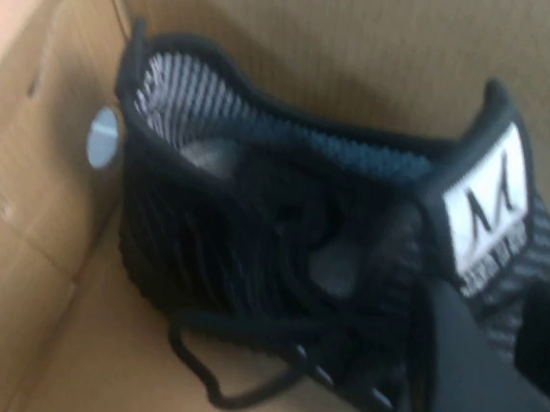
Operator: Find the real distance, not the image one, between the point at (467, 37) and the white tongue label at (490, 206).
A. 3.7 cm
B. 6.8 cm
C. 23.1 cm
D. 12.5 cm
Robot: B
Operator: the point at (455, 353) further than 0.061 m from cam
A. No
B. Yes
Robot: B
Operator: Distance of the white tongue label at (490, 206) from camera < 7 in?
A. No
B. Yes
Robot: B
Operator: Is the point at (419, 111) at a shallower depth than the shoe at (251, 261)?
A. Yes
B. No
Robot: B
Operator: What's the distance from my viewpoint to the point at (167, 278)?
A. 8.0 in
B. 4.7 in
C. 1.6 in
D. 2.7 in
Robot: A
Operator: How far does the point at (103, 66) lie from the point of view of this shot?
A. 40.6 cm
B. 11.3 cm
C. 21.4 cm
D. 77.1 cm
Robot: C
